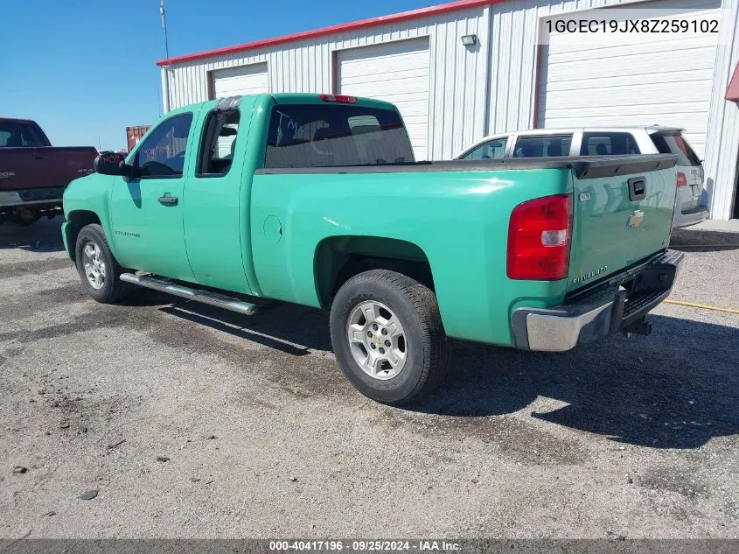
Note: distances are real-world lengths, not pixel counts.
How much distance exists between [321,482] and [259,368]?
5.64 feet

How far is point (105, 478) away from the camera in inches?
124

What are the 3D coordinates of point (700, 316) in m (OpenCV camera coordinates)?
(3.17, 0.38, 5.86)

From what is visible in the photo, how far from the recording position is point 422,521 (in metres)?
2.75

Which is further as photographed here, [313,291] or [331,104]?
[331,104]

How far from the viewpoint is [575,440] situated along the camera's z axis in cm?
347

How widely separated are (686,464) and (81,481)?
3.13m

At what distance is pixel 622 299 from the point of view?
335 cm

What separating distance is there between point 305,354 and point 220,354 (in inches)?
27.0

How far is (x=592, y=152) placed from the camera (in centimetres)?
848

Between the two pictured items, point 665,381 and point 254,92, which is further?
point 254,92

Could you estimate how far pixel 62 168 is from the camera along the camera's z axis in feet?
34.2

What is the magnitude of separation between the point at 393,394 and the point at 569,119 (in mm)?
9805

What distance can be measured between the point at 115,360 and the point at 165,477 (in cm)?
201

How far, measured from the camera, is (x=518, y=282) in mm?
3141

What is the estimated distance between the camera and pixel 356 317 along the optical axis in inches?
158

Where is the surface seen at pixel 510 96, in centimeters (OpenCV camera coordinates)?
(285, -364, 1237)

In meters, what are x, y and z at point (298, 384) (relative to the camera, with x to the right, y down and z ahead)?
(-0.50, 0.76, 4.32)

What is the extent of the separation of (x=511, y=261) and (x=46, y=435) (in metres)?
2.86

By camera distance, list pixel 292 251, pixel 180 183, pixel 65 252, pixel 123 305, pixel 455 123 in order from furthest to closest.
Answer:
pixel 455 123 > pixel 65 252 > pixel 123 305 > pixel 180 183 > pixel 292 251

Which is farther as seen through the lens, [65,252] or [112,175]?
[65,252]

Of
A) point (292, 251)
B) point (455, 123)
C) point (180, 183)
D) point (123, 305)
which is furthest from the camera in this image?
point (455, 123)

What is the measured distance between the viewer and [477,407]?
3.91 metres
